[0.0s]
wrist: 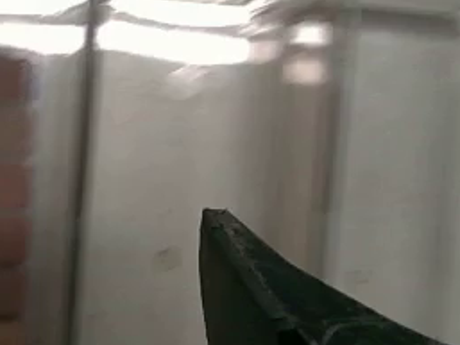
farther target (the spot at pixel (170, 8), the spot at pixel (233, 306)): the spot at pixel (170, 8)
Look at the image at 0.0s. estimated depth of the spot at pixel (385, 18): 294 mm
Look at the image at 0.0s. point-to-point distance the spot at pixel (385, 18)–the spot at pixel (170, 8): 87 mm
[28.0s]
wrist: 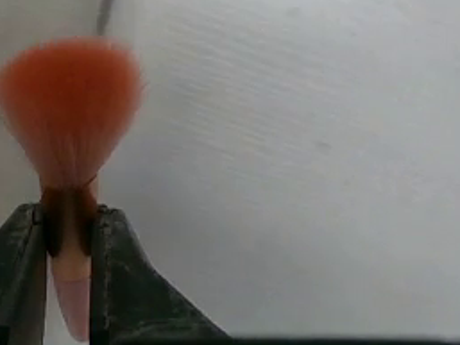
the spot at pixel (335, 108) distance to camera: 287 mm
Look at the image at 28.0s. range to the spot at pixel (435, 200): 303 mm
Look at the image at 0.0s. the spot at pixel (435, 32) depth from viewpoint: 299 mm
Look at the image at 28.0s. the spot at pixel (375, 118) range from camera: 289 mm
